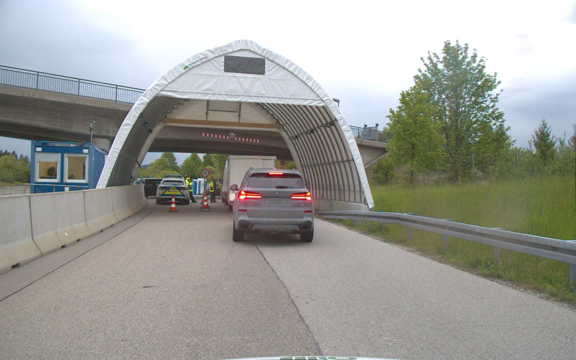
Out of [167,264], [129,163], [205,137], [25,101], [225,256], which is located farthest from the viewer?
[205,137]

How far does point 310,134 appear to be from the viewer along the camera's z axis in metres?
25.6

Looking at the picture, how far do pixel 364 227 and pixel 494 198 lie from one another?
4228 millimetres

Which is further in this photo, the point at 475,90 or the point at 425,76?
the point at 425,76

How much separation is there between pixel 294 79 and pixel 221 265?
1223 centimetres

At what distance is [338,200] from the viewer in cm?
2335

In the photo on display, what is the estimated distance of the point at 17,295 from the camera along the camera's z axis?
630 centimetres

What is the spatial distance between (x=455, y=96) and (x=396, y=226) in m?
21.0

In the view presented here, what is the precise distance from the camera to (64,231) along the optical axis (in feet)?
36.0

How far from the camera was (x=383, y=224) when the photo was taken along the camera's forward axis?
49.0ft

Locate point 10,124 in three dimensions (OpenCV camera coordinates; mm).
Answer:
(-20966, -3692, 36006)

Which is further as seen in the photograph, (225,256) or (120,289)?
(225,256)

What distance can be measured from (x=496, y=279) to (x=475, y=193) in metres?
8.73

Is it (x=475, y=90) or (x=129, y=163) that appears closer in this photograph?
(x=129, y=163)

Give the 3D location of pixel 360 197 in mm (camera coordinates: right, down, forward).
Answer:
(2993, 847, 21502)

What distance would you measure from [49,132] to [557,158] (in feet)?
114

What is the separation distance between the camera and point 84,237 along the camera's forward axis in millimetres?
11964

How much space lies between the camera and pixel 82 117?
34.3 metres

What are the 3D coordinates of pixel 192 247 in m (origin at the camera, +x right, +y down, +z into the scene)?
(-2.19, 1.47, 10.57)

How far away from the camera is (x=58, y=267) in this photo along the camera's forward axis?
26.9ft

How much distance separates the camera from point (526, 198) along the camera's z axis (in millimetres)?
12722

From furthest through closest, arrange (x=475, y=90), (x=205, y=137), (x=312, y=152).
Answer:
(x=205, y=137) > (x=475, y=90) > (x=312, y=152)

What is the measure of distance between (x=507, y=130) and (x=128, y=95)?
26.9 metres
